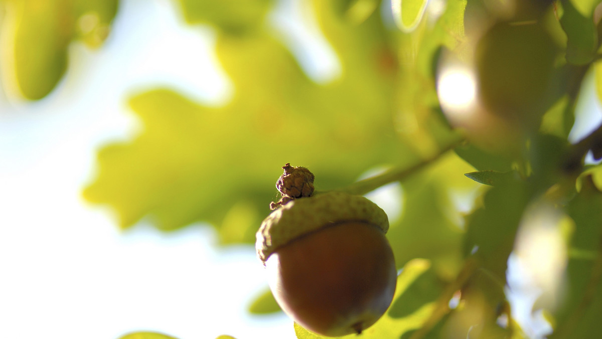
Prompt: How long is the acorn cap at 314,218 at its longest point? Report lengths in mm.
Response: ~18 millimeters

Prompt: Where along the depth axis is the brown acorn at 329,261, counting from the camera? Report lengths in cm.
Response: ~9.8 centimeters

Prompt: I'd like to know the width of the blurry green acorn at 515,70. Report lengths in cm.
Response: ~1.5 centimeters

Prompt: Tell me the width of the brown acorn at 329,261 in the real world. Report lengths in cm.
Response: ~2.0 centimeters

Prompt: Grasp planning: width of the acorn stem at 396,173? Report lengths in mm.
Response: ~2 millimeters

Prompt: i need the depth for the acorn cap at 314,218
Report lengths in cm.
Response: ~10.6 centimeters

